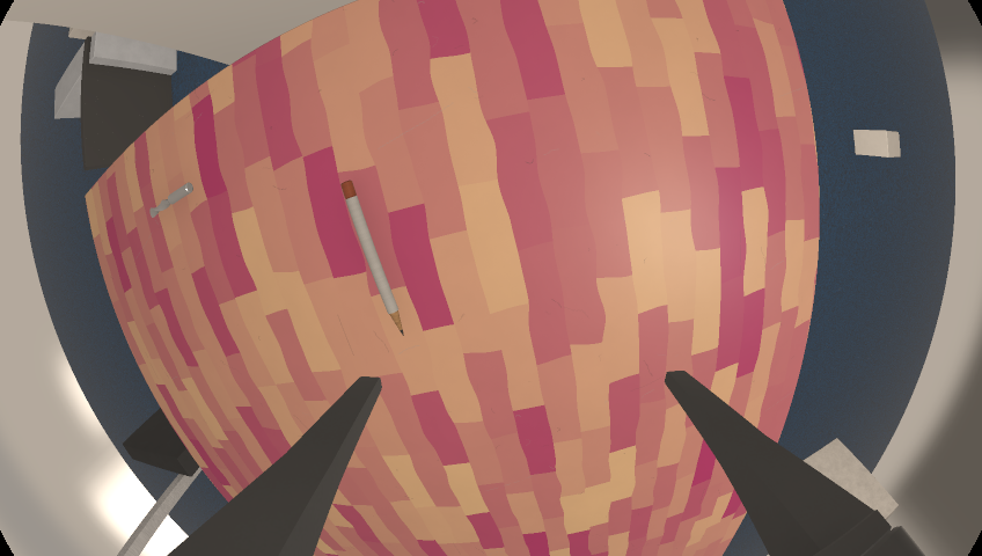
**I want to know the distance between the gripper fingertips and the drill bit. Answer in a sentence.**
The distance separating the drill bit from the fingertips is 35.9 centimetres.

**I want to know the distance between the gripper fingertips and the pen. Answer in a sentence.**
The distance separating the pen from the fingertips is 18.5 centimetres.

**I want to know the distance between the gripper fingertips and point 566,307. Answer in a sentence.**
The distance separating point 566,307 from the fingertips is 17.7 centimetres.

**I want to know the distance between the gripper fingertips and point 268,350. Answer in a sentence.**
The distance separating point 268,350 from the fingertips is 29.6 centimetres.

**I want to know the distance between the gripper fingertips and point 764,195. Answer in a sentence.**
The distance separating point 764,195 from the fingertips is 29.0 centimetres.

